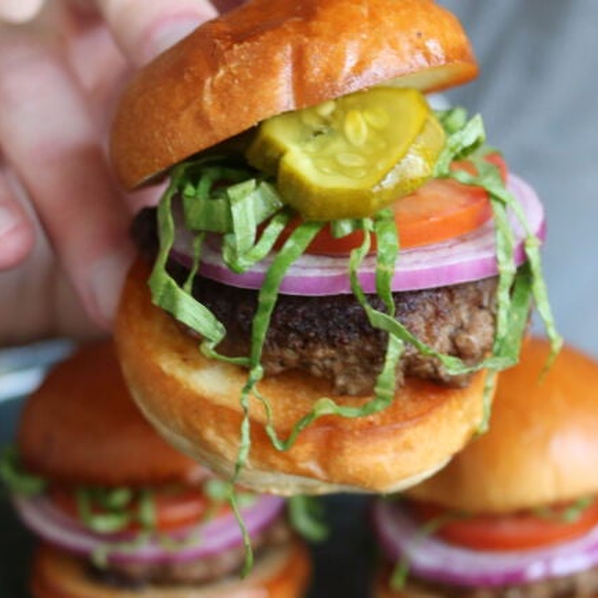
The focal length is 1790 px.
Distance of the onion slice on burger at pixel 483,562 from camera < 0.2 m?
nope
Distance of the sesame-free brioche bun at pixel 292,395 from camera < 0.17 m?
nope
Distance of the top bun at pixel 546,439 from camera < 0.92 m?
yep
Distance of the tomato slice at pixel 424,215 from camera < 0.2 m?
nope
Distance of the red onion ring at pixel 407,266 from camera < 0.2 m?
nope
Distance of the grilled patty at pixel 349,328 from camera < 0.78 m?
yep
